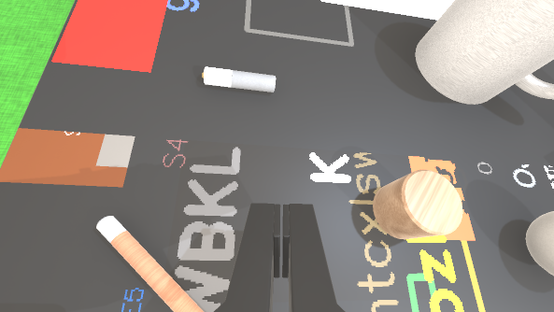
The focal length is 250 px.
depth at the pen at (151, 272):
11 centimetres
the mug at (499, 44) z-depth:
15 centimetres
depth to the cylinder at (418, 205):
12 centimetres
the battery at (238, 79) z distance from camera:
15 centimetres
